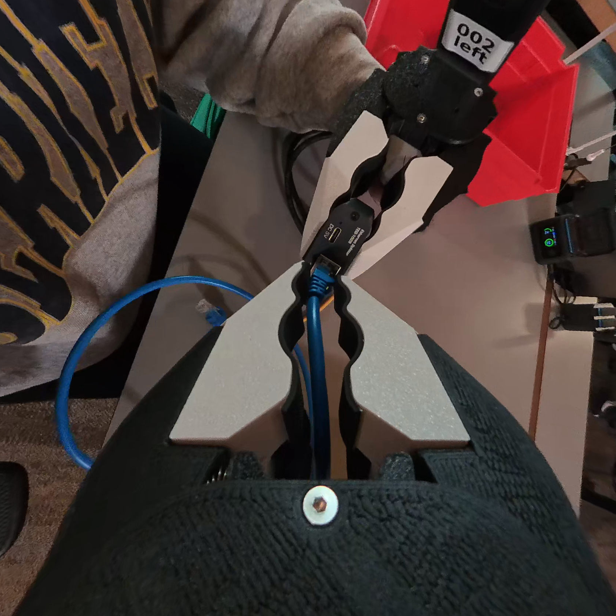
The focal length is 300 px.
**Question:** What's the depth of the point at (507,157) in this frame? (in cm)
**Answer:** I'd say 33.4 cm.

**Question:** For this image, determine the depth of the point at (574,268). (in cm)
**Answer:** It's roughly 53.2 cm from the lens.

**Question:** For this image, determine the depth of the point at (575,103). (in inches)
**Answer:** Approximately 22.7 in.

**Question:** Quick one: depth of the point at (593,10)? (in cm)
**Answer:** 52.5 cm.

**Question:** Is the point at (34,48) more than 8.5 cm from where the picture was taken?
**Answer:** Yes.

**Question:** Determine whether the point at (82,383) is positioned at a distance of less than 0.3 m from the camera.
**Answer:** No.

